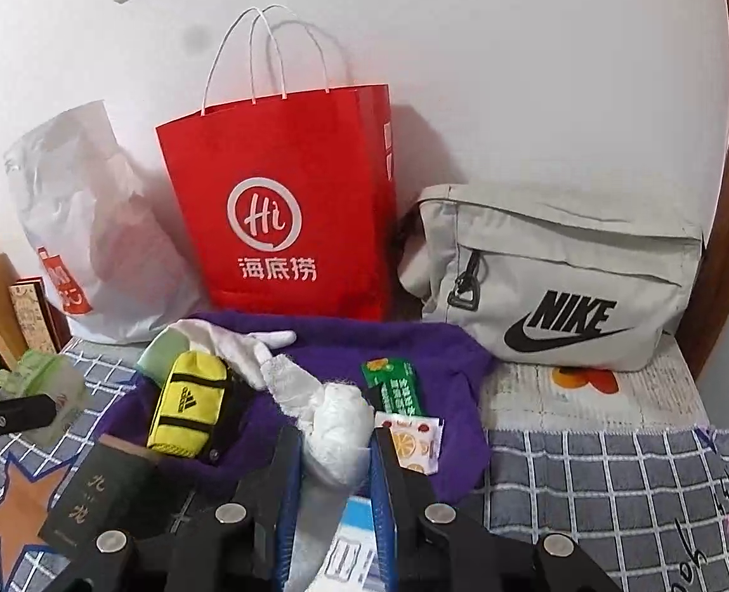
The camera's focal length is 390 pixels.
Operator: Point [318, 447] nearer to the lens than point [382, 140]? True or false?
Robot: True.
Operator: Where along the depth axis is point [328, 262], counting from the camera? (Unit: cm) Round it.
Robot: 41 centimetres.
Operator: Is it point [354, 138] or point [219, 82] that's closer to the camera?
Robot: Point [354, 138].
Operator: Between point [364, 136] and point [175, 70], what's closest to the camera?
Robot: Point [364, 136].
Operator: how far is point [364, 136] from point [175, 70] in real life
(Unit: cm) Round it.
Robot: 31 centimetres.
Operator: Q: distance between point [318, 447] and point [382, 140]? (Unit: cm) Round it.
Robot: 36 centimetres.
